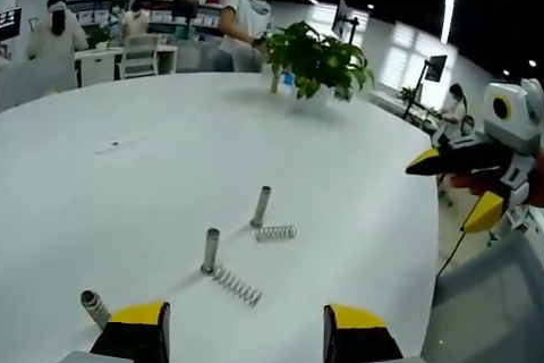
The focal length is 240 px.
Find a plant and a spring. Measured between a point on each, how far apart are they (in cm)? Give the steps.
Plant: at (319, 60), depth ≈ 65.2 cm
Spring: at (223, 276), depth ≈ 23.7 cm
Difference across the image ≈ 56.9 cm
Depth difference = 65.2 - 23.7 = 41.5 cm
Distance = √(difference across the image² + depth difference²) = √(56.9² + 41.5²) = 70.4 cm
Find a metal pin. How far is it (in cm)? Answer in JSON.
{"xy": [255, 222], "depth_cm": 30.4}
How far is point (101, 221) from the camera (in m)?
0.25
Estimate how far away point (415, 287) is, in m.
0.26
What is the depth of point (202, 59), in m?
2.83
